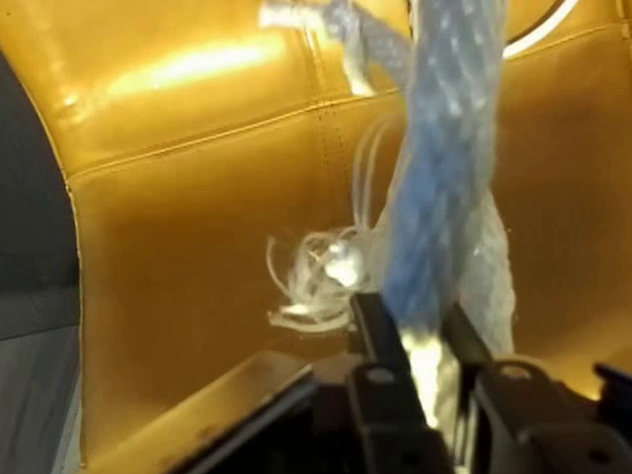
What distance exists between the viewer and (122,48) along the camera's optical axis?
0.539 meters

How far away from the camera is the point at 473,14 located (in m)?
0.153

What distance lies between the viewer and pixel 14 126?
1.390m

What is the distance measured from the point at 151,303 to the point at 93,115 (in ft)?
0.533

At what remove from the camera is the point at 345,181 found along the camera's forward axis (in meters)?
0.533

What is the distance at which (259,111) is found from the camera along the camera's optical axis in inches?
22.19

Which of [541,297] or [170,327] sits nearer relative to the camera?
[541,297]

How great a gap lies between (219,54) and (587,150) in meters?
0.261

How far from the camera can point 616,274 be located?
0.413 meters

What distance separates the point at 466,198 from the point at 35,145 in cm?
139.2

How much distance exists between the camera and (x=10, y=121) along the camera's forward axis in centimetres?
138.4

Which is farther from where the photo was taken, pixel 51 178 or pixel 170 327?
pixel 51 178

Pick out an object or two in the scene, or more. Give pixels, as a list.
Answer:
- pale braided rope (458, 54)

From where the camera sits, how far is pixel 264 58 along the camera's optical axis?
0.548 meters

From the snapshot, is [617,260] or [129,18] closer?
[617,260]

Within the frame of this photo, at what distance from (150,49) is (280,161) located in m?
0.124

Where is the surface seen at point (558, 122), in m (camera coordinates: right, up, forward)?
(0.156, 0.074, 0.496)

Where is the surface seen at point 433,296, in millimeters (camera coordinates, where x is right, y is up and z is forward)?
(24, -12, 155)
